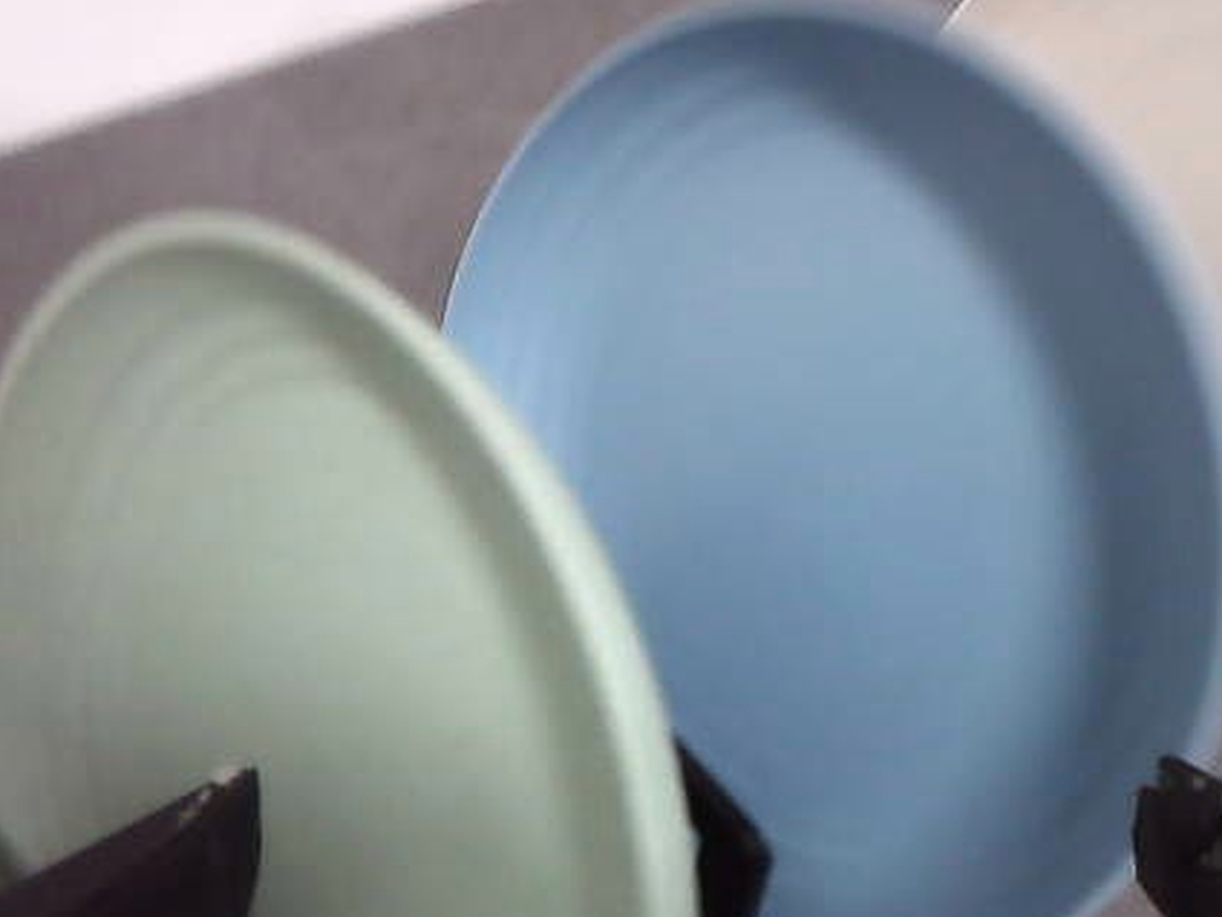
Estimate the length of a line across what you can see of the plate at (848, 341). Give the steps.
True span ≈ 19.2 cm
Edge pixels: (686, 17), (1098, 900)
Apparent span = sqrt((1098 - 686)^2 + (900 - 17)^2) = 974 px
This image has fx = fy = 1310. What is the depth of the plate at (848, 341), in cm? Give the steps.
Distance from the camera = focal length * true span / apparent span = 1310 * 19.2 / 974 = 25.8 cm
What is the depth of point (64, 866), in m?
0.108
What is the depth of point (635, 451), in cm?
31.9
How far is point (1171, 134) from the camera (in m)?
0.368
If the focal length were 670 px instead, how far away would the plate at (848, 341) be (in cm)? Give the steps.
Distance from the camera = focal length * true span / apparent span = 670 * 19.2 / 974 = 13.2 cm
